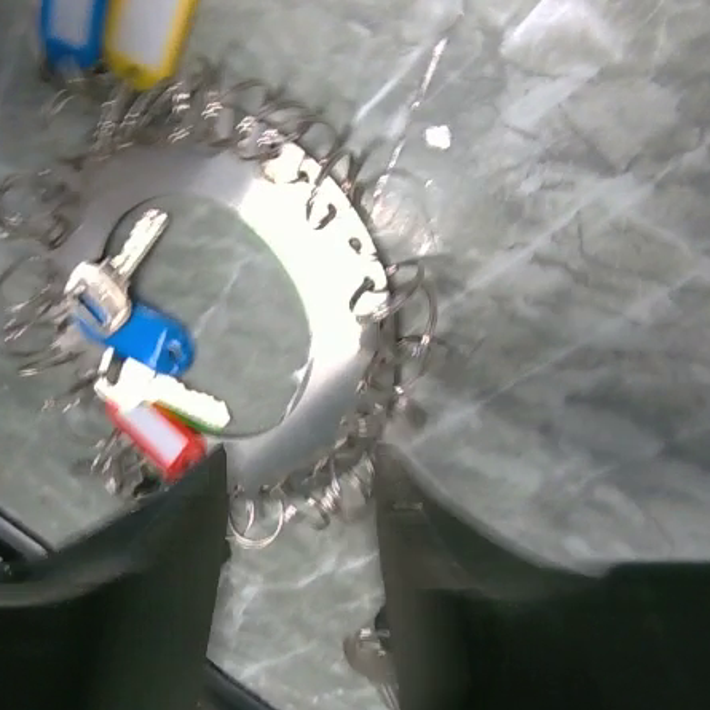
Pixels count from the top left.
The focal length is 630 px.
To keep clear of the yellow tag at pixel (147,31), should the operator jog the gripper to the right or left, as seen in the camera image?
right
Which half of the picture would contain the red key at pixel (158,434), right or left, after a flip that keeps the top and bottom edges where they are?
right
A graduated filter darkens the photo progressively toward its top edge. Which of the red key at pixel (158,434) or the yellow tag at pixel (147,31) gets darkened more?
the yellow tag
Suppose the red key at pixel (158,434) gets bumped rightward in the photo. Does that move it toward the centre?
yes
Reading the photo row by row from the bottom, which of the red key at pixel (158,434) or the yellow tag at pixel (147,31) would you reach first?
the red key
